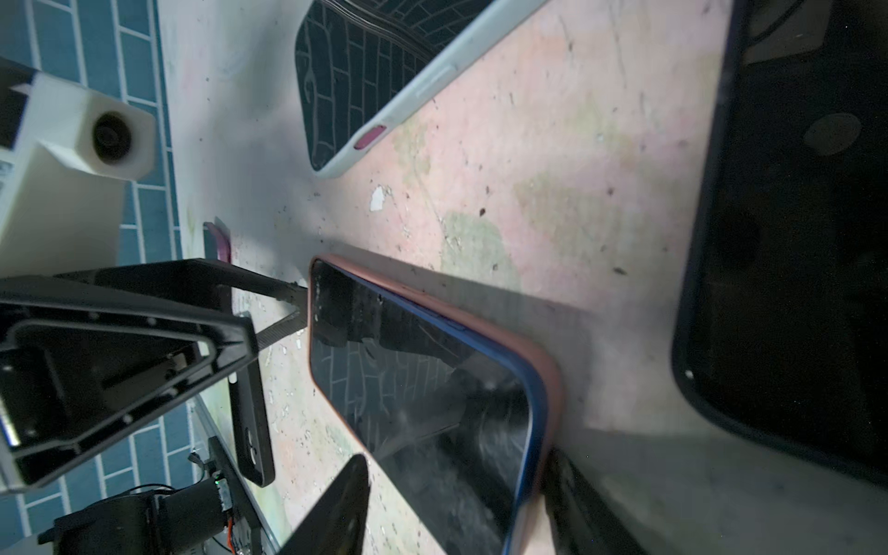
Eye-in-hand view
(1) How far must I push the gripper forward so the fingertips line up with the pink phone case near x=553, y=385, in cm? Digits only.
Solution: 0.6
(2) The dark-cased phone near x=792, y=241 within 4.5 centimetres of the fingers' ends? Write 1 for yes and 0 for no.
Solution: 0
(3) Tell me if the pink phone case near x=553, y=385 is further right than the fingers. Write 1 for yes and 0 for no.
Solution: 1
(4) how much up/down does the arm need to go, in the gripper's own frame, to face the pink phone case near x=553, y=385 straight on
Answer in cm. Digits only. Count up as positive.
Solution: +2.6
